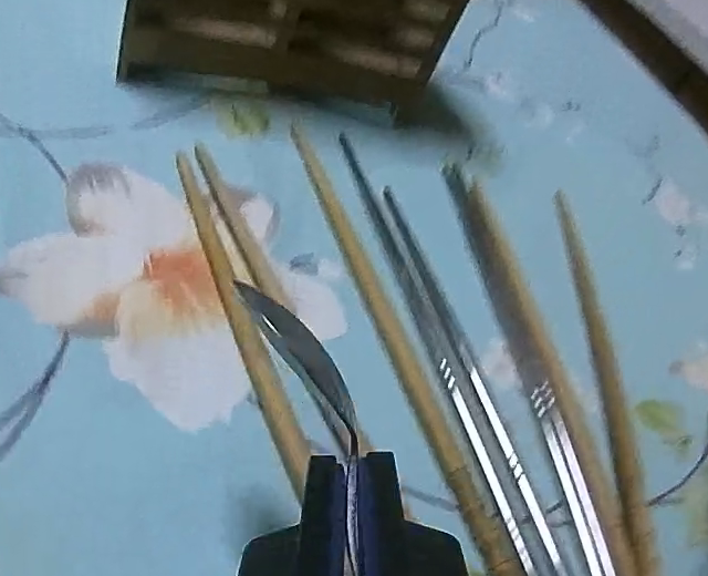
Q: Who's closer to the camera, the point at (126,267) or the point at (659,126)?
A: The point at (126,267).
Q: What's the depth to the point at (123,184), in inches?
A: 8.8 inches.
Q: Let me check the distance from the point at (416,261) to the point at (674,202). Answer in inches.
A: 8.5 inches.
